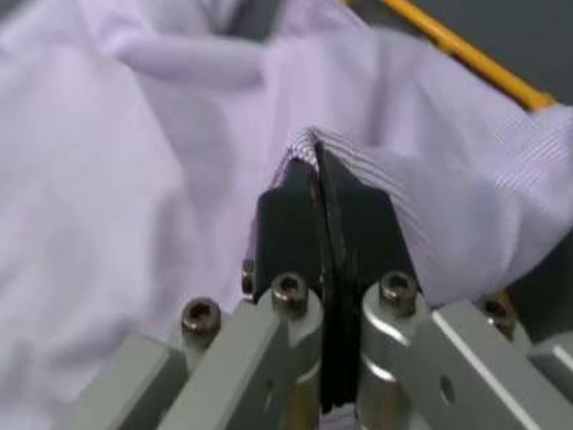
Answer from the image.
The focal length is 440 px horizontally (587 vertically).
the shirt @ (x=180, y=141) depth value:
31.8 cm.
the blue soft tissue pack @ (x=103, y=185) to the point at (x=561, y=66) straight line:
Not in the image.
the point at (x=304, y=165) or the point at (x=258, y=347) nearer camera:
The point at (x=258, y=347).
